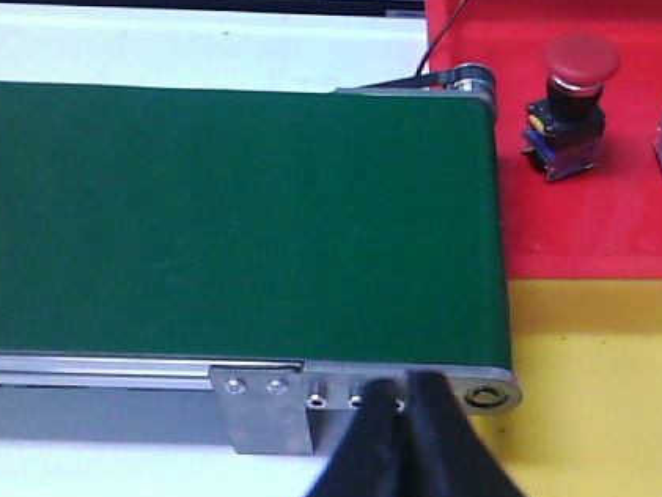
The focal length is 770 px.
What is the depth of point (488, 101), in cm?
37.5
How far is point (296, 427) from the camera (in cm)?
31.0
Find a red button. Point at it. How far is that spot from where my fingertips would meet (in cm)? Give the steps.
Where the fingertips would meet: pixel (418, 438), depth ≈ 11.7 cm
Red button: pixel (581, 58), depth ≈ 38.1 cm
Forward = object depth - fingertip depth = 38.1 - 11.7 = 26.4 cm
Right of the fingertips ≈ 8.6 cm
Down from the fingertips ≈ -11.4 cm
Total distance = sqrt(forward^2 + right^2 + down^2) = sqrt(26.4^2 + 8.6^2 + (-11.4)^2) = 30.0 cm
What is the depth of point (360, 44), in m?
0.514
